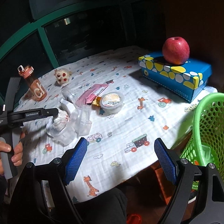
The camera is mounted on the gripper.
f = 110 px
Operator: what is distance of the blue tissue box at (x=175, y=76) to the camera
Use cm.
Robot: The camera is 23.3 centimetres from the blue tissue box at (x=175, y=76).
Operator: Depth estimate for the spot at pixel (x=125, y=70), please. Use cm.
Robot: Approximately 45.6 centimetres.
Operator: Guess how far the printed cloth at (x=120, y=121) is from the lens. Use cm.
Robot: Estimated at 27.6 centimetres.
